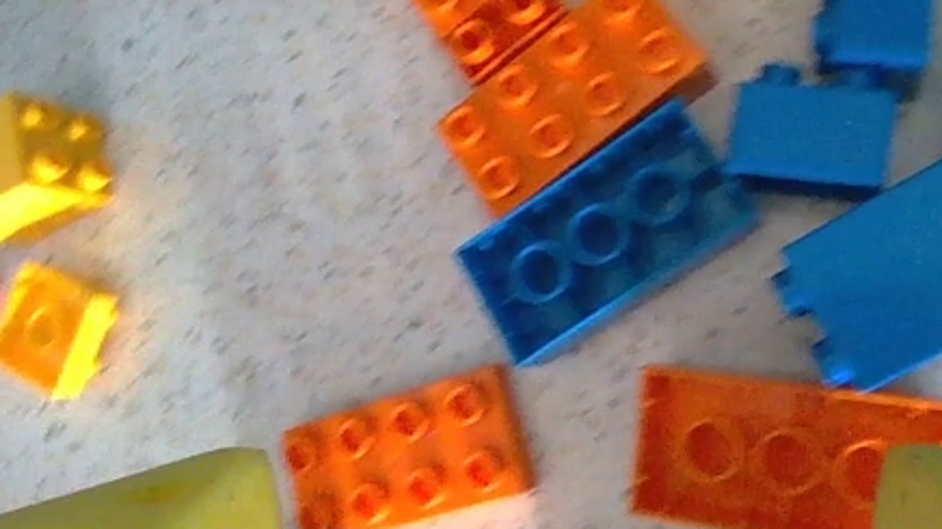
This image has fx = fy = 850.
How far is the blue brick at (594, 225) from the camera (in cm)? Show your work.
True span ≈ 3.3 cm
Opposite edges: (562, 179), (643, 294)
Span in pixels = sqrt((643 - 562)^2 + (294 - 179)^2) = 141 px
Depth = focal length * true span / span in pixels = 850 * 3.3 / 141 = 19.9 cm
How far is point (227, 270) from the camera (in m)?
0.249
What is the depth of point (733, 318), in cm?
20.0
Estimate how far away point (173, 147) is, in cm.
26.3
